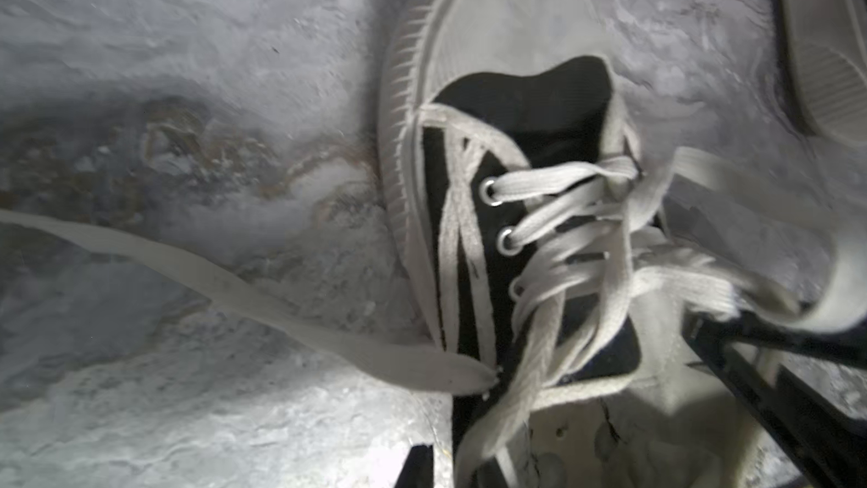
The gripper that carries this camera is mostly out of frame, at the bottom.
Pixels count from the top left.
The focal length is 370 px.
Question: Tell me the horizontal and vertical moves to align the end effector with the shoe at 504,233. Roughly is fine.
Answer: Approximately 2 centimeters right and 4 centimeters up.

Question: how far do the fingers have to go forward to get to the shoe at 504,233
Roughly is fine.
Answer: Roughly 6 centimeters.

